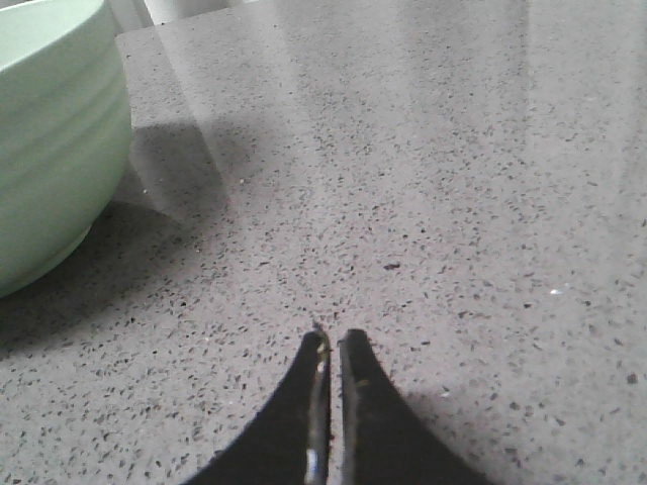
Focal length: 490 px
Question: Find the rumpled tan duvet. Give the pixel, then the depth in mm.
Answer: I can't tell, because I don't see any rumpled tan duvet.

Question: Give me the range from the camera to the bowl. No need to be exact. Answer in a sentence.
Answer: The camera is separated from the bowl by 180 millimetres.

